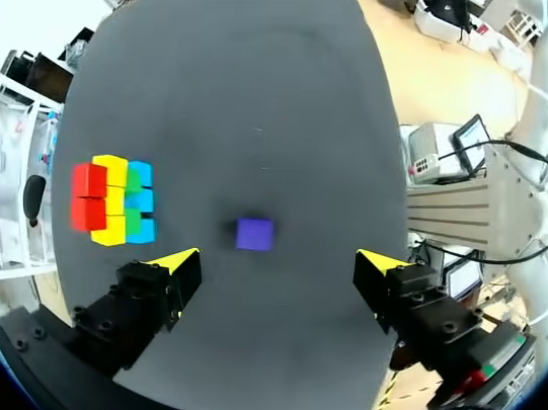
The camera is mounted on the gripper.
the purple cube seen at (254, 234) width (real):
3.6 centimeters.
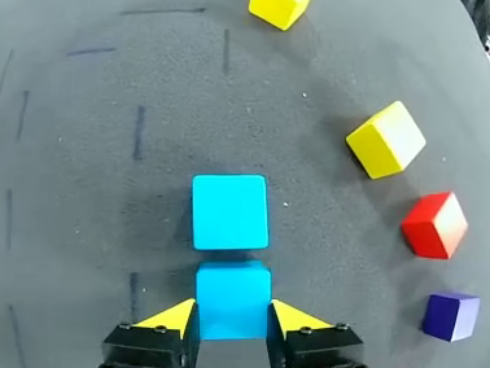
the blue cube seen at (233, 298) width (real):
2.9 centimeters.
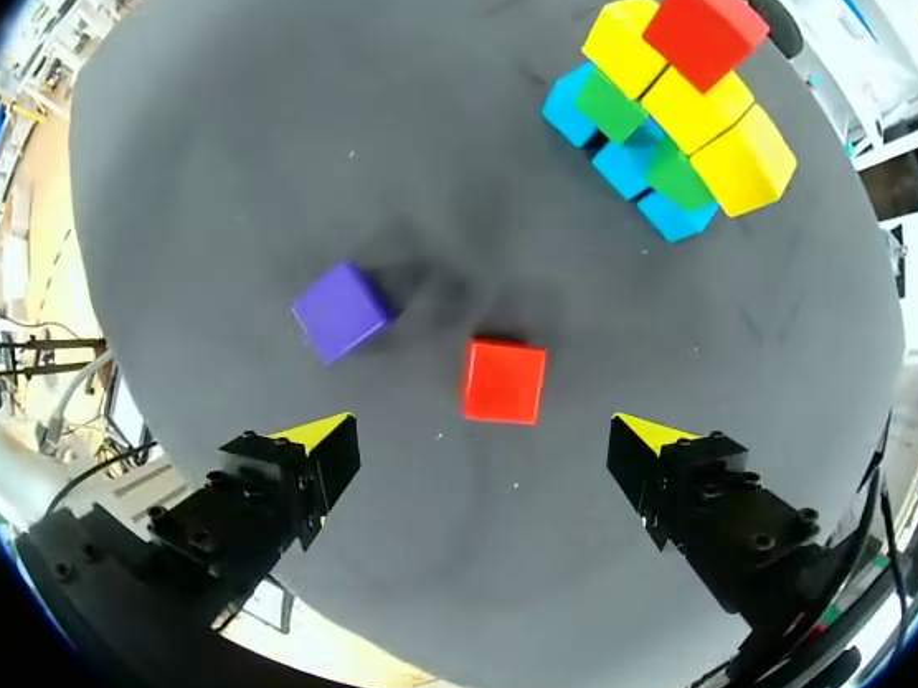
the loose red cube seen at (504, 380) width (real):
3.2 centimeters.
